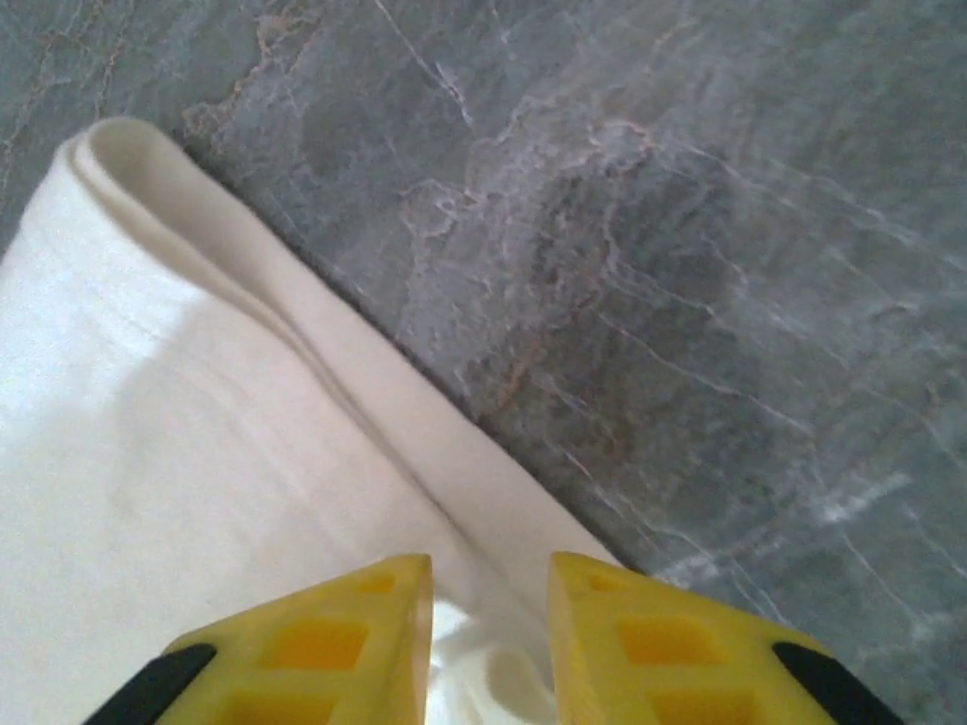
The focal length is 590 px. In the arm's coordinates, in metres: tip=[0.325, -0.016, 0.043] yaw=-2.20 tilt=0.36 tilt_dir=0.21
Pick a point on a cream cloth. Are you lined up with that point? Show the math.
Cream cloth: pixel (219, 444)
Where the gripper would land: (525, 509)
Offset right in the image ≈ -0.065 m
Offset up in the image ≈ 0.010 m
Image right, in the arm's axes = (cos(yaw), sin(yaw)) = (cos(-2.20), sin(-2.20)) = (-0.589, -0.808)
Image up, in the arm's axes = (-sin(yaw), cos(yaw)) = (0.808, -0.589)
Move = offset right × image right + offset up × image up = -0.065 × (-0.589, -0.808) + 0.010 × (0.808, -0.589) = (0.046, 0.047) m
Goal = tip + move = (0.325, -0.016) + (0.046, 0.047) = (0.371, 0.031) m
Distance to move = √(0.046² + 0.047²) = 0.066 m
Lined up (within 0.02 m)? 0.066 ≥ 0.02, so no
